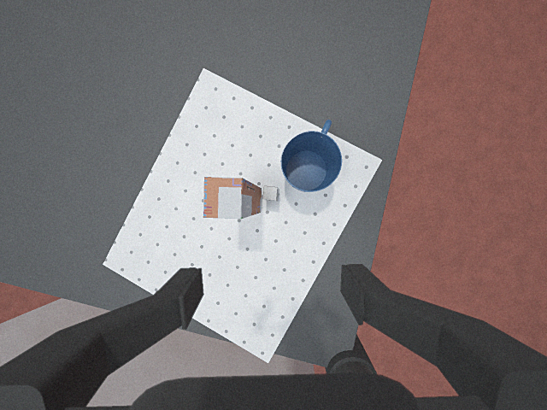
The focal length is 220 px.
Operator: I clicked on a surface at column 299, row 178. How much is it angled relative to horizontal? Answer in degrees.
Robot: 0
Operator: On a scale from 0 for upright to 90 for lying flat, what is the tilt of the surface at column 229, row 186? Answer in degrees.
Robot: 90
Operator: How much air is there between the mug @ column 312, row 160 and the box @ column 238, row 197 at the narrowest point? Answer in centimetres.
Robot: 4.6
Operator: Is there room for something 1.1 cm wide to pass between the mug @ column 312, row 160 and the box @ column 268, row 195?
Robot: yes
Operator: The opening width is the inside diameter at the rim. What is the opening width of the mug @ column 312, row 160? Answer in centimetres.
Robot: 8.7
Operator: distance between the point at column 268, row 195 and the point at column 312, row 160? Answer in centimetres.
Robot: 11.3
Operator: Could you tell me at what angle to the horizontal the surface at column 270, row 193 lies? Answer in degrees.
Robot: 0
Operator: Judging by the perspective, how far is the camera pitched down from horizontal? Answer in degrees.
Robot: 86
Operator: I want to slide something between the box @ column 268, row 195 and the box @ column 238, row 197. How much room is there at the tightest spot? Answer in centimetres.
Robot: 0.9
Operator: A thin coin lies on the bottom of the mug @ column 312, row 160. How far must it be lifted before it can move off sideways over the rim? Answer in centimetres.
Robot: 9.1
